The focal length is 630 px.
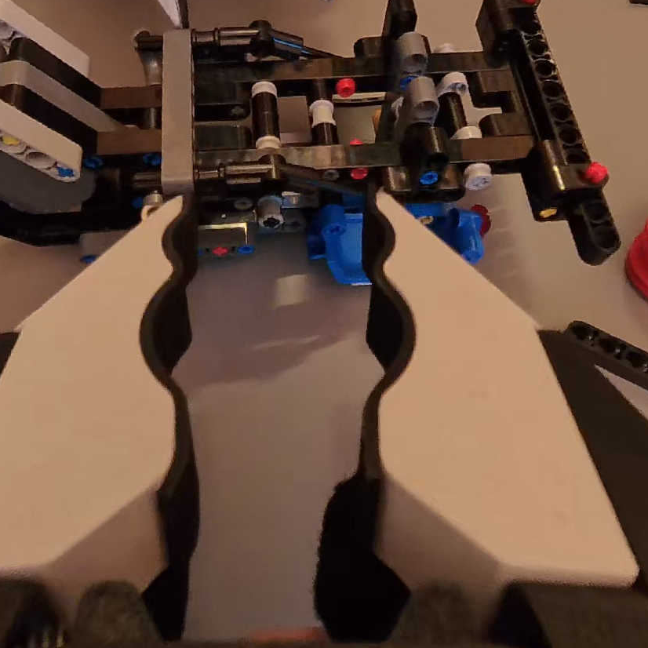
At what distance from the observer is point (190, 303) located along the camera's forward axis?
0.679 feet

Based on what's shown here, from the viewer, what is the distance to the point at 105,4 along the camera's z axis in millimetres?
257

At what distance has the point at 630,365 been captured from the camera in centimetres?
19.0

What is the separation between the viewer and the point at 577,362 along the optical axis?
0.092 meters

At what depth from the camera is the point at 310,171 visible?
0.525 feet

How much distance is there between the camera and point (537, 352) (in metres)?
0.093
